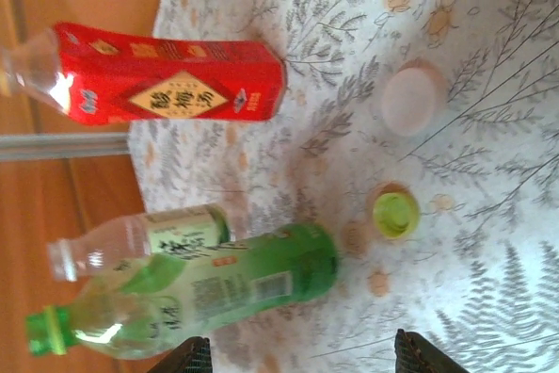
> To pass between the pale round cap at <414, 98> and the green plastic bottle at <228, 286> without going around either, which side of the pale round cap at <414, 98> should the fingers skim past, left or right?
left
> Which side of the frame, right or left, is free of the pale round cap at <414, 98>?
left
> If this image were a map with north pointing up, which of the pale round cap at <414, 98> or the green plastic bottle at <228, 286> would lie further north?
the pale round cap
